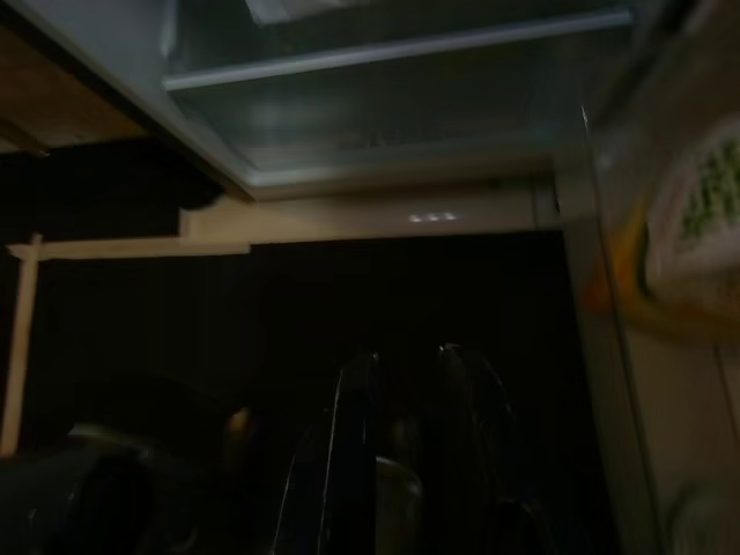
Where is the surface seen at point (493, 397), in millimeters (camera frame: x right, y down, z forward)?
(21, 21, 81)

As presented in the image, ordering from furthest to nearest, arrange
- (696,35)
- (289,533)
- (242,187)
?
1. (242,187)
2. (696,35)
3. (289,533)

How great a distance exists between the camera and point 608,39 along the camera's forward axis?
30.4 cm

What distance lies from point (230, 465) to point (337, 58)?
0.41m

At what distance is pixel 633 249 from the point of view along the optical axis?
30.6 cm

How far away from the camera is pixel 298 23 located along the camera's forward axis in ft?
1.04

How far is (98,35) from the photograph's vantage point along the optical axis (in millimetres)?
278

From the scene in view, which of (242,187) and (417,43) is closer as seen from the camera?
(417,43)

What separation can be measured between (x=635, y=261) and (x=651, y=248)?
0.02 m

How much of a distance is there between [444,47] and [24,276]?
22.63 inches

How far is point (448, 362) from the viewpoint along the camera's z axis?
3.82 inches

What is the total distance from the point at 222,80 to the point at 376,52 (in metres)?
0.11

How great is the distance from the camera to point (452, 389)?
8.9cm

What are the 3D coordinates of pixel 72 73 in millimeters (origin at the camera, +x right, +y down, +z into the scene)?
(-182, -122, 286)

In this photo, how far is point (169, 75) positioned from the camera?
0.34 metres

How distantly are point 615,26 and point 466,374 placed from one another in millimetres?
300

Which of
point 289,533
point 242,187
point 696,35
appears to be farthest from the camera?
point 242,187

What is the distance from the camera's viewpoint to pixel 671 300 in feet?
0.91

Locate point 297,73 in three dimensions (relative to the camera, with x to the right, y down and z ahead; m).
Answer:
(-0.050, -0.138, 0.325)

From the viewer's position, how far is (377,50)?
308mm

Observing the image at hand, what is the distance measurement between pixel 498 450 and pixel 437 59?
298 millimetres

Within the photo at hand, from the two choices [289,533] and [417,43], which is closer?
[289,533]

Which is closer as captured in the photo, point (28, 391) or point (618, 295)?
point (618, 295)
